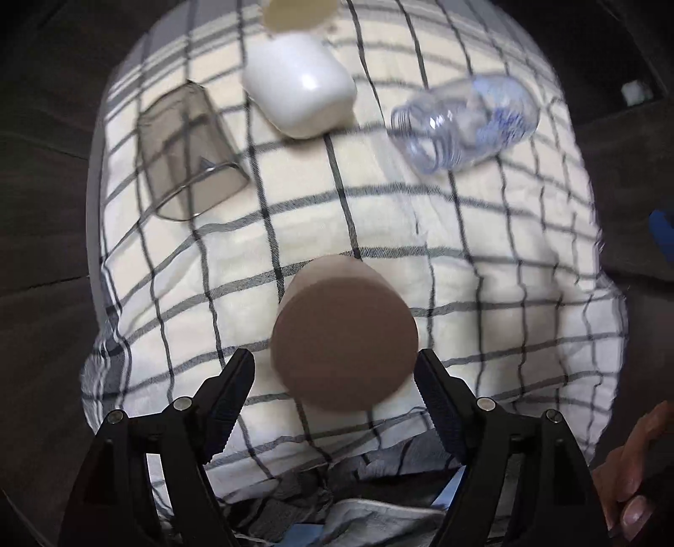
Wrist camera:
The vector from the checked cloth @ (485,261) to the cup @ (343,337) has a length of 169 mm.
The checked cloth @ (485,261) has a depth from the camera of 197 mm.
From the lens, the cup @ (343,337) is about 94 mm away.
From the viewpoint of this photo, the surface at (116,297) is 188 mm away.
